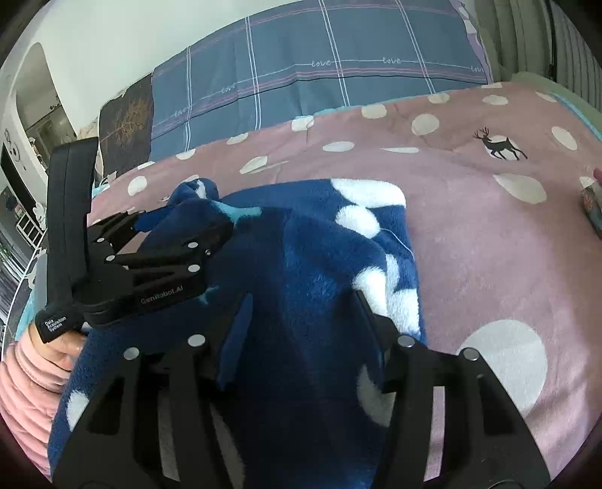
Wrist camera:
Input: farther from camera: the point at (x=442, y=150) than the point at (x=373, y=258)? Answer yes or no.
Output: yes
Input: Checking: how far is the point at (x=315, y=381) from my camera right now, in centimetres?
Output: Around 9.2 centimetres.
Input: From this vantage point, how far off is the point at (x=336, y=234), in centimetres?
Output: 12.6 centimetres, roughly.
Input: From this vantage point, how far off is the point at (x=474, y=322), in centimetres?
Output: It's roughly 9.9 centimetres from the lens.
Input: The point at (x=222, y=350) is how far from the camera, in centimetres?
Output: Its depth is about 7.5 centimetres.
